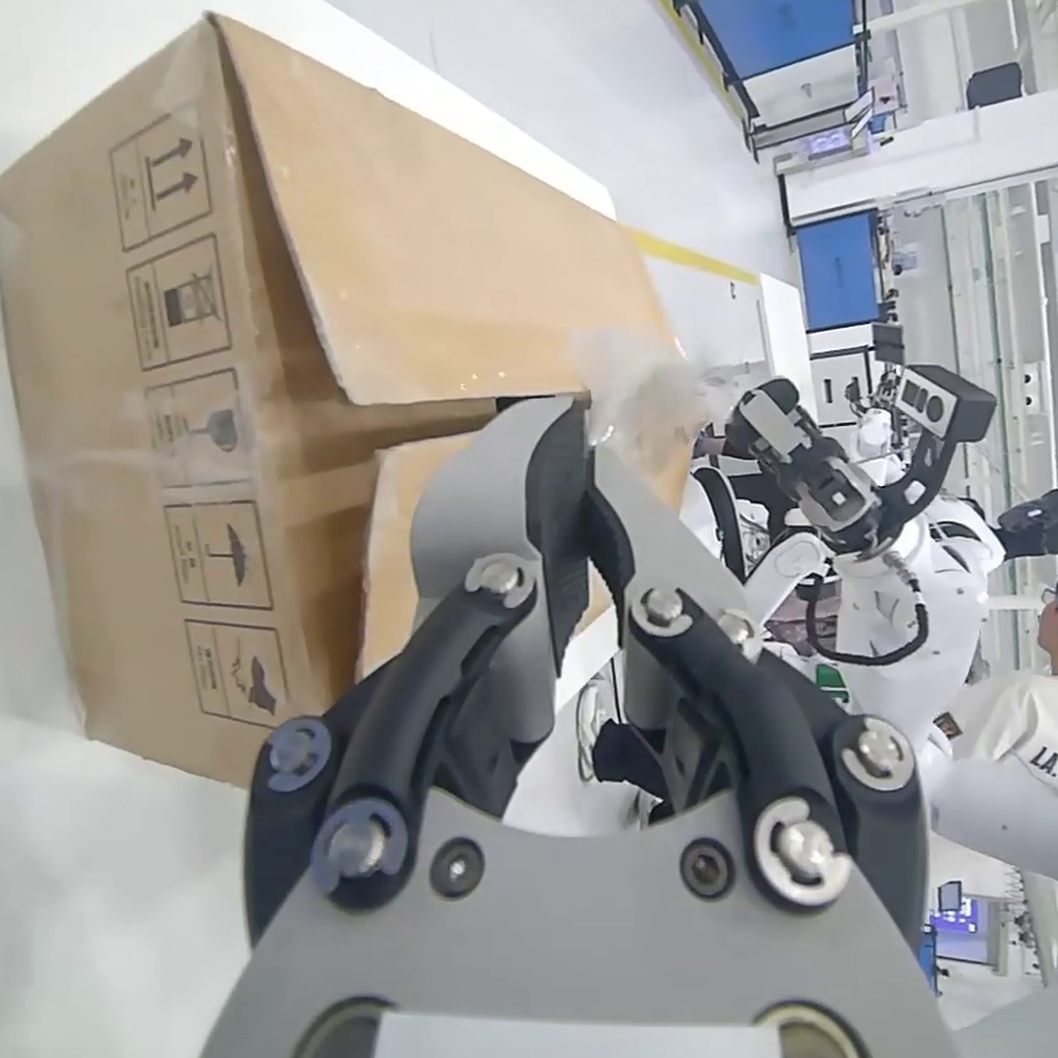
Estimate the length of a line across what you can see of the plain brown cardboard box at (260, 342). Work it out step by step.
Real size ≈ 24.3 cm
Endpoints: (51, 578), (448, 132)
Size in pixels = sqrt((448 - 51)^2 + (578 - 132)^2) = 597 px
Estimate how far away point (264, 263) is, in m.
0.166
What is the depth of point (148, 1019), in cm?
25.4
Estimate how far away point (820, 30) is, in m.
4.038
